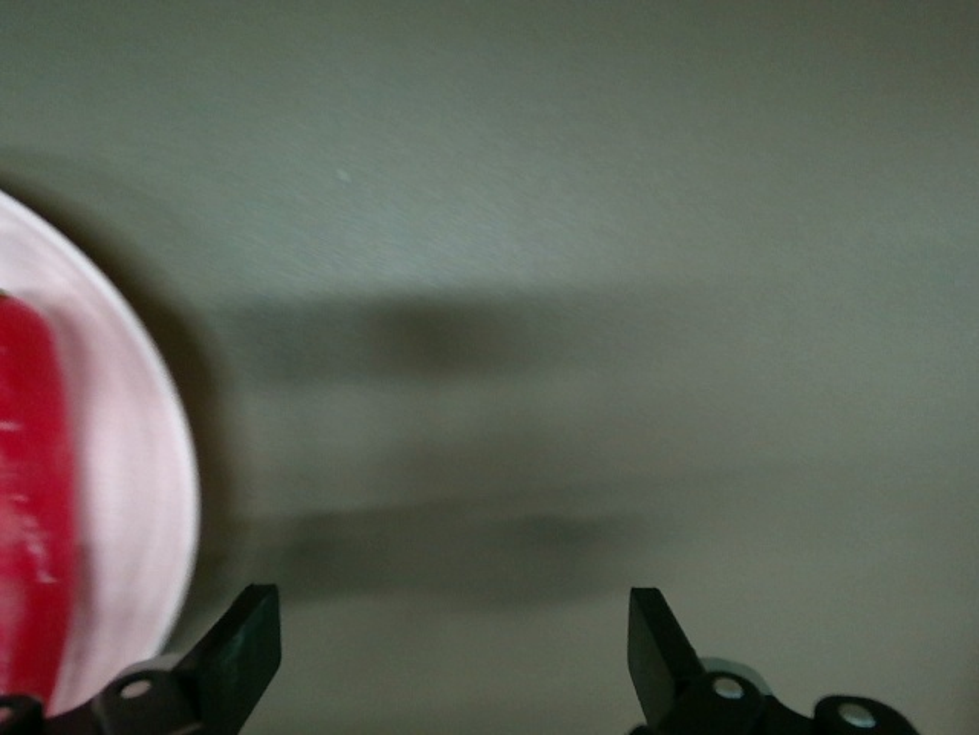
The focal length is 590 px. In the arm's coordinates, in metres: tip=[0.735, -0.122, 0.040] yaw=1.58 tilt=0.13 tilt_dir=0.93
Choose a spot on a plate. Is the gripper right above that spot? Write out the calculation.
Plate: at (138, 470)
Going straight down, the gripper lands at: (451, 529)
Offset right in the image ≈ -0.098 m
Offset up in the image ≈ 0.030 m
Image right, in the arm's axes = (cos(yaw), sin(yaw)) = (cos(1.58), sin(1.58)) = (-0.009, 1.000)
Image up, in the arm's axes = (-sin(yaw), cos(yaw)) = (-1.000, -0.009)
Move = offset right × image right + offset up × image up = -0.098 × (-0.009, 1.000) + 0.030 × (-1.000, -0.009) = (-0.029, -0.098) m
New position = tip + move = (0.735, -0.122) + (-0.029, -0.098) = (0.706, -0.220) m
Distance to move = √((-0.029)² + (-0.098)²) = 0.102 m
Lined up (within 0.02 m)? 0.102 ≥ 0.02, so no
